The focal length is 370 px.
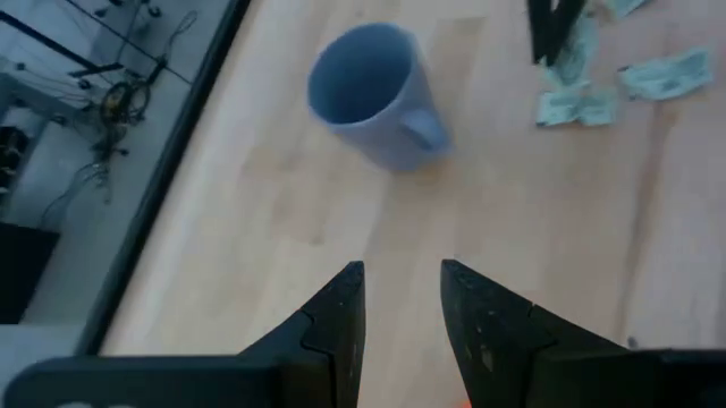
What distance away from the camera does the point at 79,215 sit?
89.04 inches

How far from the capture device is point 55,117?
2450mm

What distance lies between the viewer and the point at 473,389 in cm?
8.3

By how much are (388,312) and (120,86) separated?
2.914 metres

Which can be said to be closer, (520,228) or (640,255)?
(640,255)

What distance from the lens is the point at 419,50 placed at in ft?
1.203

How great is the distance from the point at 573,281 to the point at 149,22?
3.237 meters

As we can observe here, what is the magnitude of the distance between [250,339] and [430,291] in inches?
7.18

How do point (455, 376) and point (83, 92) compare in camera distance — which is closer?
point (455, 376)

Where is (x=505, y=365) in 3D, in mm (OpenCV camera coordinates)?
(26, 29, 68)

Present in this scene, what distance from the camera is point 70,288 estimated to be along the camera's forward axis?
2.069 meters

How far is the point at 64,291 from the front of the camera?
82.05 inches

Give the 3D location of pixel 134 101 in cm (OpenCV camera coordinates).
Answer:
(-152.3, -70.2, 239.3)

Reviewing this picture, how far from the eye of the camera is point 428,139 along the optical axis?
0.245 metres

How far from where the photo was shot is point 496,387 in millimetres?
72

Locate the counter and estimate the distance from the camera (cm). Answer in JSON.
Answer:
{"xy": [284, 215], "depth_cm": 37.8}

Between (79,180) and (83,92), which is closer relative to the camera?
(79,180)

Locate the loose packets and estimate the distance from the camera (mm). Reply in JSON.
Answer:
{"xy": [579, 104], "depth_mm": 281}

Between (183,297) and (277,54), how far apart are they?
0.313 m
